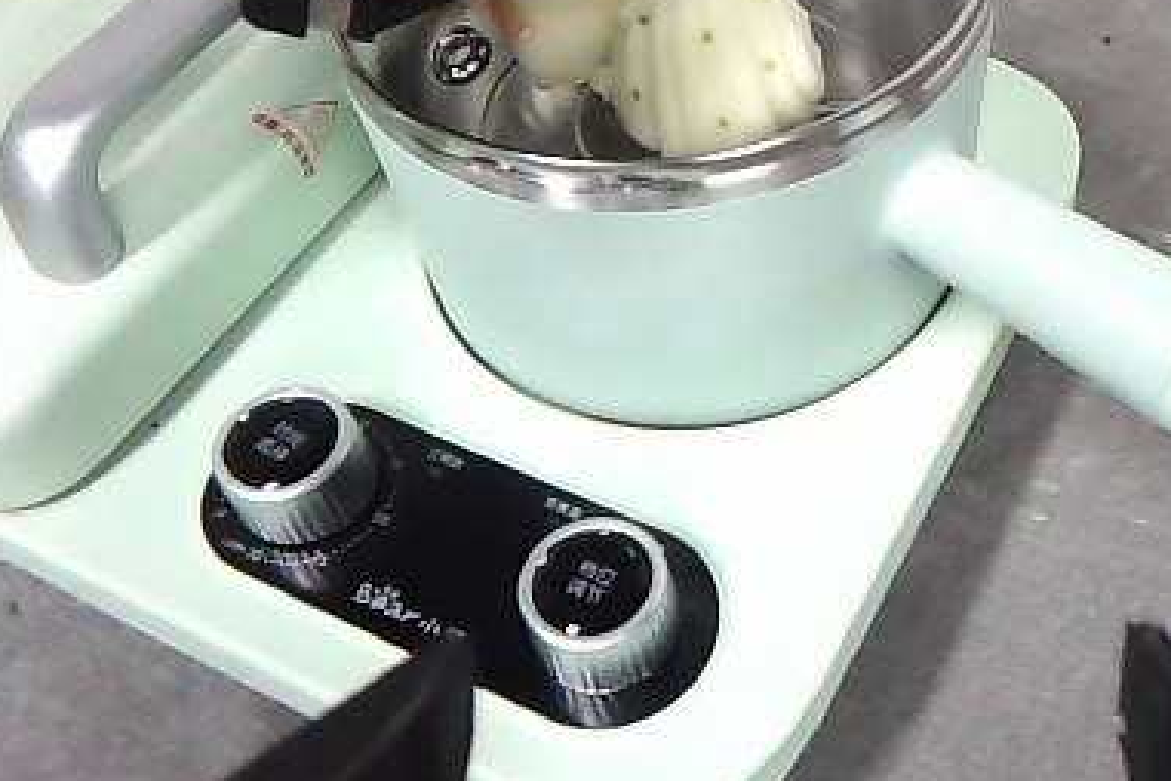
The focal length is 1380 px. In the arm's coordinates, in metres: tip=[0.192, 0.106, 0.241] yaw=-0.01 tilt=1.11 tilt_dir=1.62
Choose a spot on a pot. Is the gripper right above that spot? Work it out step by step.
Pot: pixel (677, 269)
Spot straight below the gripper: below the image
Offset right in the image: about -0.036 m
Offset up in the image: about 0.152 m
Image right, in the arm's axes = (cos(yaw), sin(yaw)) = (cos(-0.01), sin(-0.01)) = (1.000, -0.010)
Image up, in the arm's axes = (-sin(yaw), cos(yaw)) = (0.010, 1.000)
Move = offset right * image right + offset up * image up = -0.036 * (1.000, -0.010) + 0.152 * (0.010, 1.000) = (-0.034, 0.152) m
Goal = tip + move = (0.192, 0.106) + (-0.034, 0.152) = (0.158, 0.258) m
Length of the move = sqrt((-0.034)^2 + 0.152^2) = 0.156 m
Lined up (within 0.02 m)? 0.156 >= 0.02, so no
